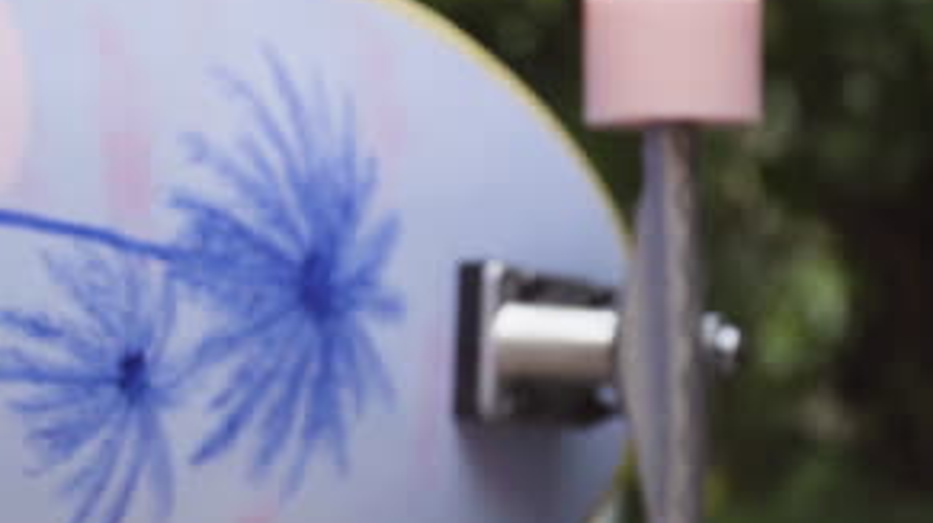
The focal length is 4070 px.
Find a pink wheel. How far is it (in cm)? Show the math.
Position in the image: (671, 52)
Opposite edges: (585, 56), (758, 49)
Apparent span = sqrt((758 - 585)^2 + (56 - 49)^2) = 173 px
Real span ≈ 5.4 cm
Depth = focal length * real span / apparent span = 4070 * 5.4 / 173 = 127.0 cm
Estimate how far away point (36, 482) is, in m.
1.16
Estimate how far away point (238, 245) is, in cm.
123.2
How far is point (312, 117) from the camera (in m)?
1.27
